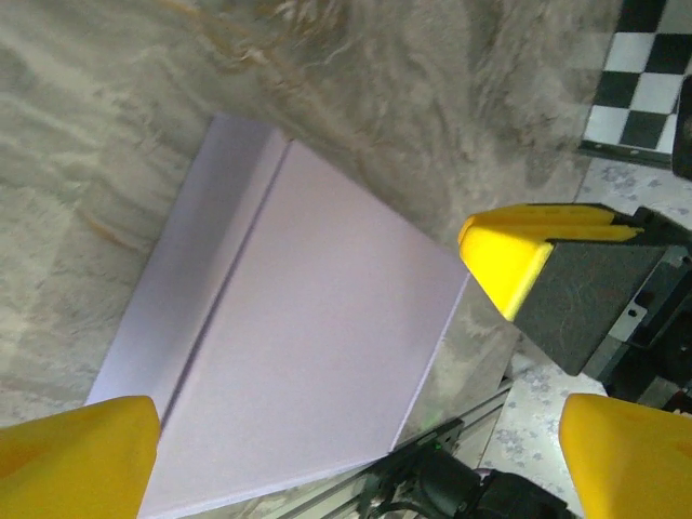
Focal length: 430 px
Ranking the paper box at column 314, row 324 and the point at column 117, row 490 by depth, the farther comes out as the paper box at column 314, row 324.
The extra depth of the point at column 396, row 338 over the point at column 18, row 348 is 10.4cm.
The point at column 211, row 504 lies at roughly 16.6cm from the camera.
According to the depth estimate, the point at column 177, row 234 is 15.3cm from the camera.
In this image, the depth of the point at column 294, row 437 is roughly 19.3cm.
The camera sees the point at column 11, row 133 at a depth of 11.6cm.
